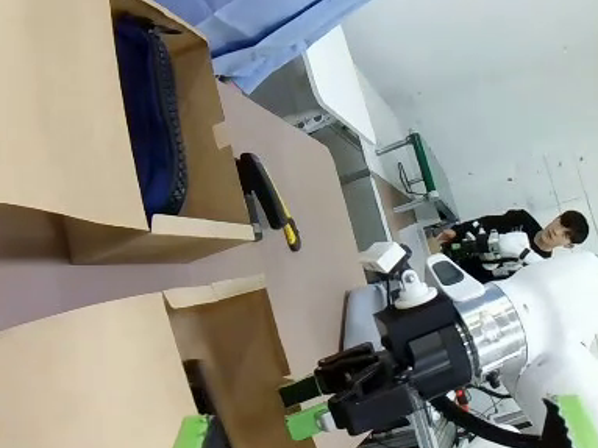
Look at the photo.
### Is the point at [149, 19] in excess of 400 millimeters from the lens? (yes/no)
yes

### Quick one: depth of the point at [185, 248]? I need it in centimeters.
51.0 centimeters

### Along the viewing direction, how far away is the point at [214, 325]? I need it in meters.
0.594 meters

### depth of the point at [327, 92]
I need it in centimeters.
142.6 centimeters

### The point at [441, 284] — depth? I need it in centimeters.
50.9 centimeters

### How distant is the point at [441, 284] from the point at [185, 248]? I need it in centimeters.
23.8 centimeters

